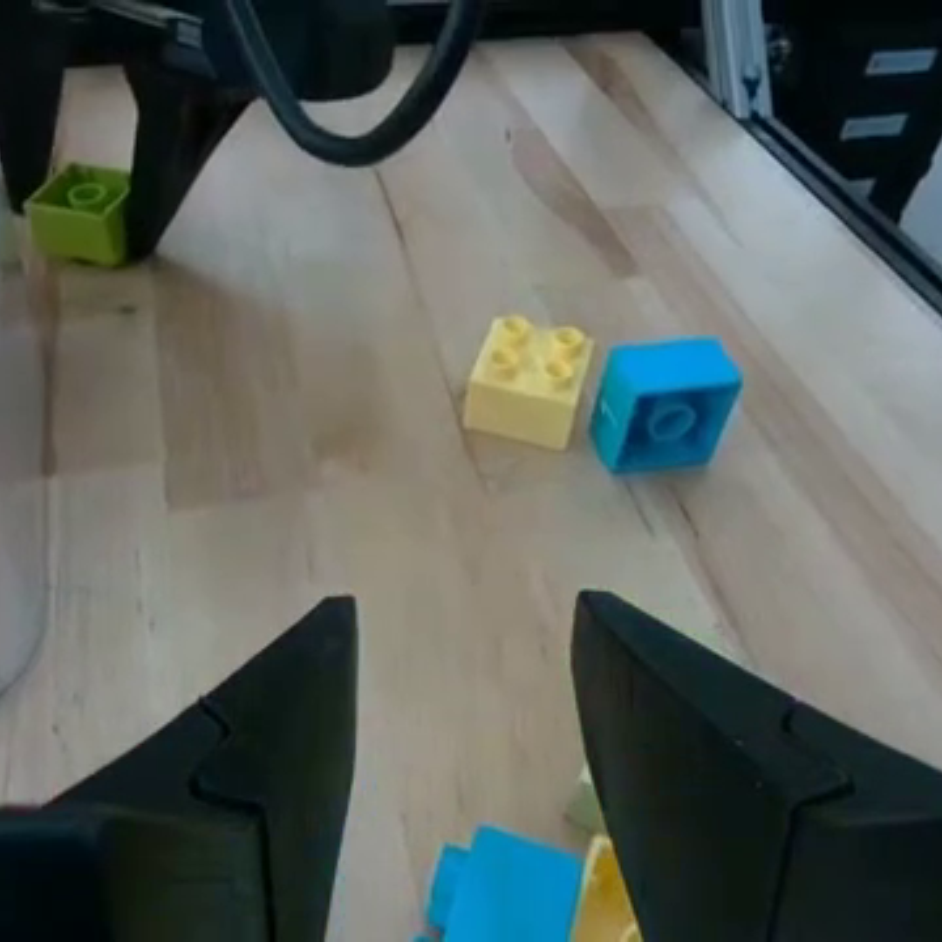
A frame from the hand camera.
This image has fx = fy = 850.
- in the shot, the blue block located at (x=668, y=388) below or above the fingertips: above
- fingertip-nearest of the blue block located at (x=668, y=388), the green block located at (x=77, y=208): the blue block
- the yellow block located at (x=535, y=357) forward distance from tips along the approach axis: 151 millimeters
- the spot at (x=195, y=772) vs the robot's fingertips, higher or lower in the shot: lower
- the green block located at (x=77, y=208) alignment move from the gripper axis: 123 millimeters to the left; 44 millimeters up
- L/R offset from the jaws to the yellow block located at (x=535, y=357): 31 millimeters to the right
